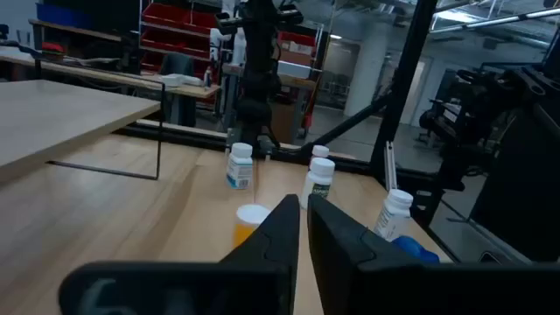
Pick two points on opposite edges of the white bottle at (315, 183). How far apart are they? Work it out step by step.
True size: about 4.5 cm
Edge pixels: (305, 181), (329, 187)
Apparent size = sqrt((329 - 305)^2 + (187 - 181)^2) = 25 px
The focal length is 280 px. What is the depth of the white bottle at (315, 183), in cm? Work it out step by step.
Depth = focal length * true size / apparent size = 280 * 4.5 / 25 = 50.4 cm
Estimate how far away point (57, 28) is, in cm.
387.3
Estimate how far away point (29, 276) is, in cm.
28.3
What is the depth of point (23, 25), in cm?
372.8
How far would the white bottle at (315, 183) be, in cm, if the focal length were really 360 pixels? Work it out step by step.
Depth = focal length * true size / apparent size = 360 * 4.5 / 25 = 64.8 cm
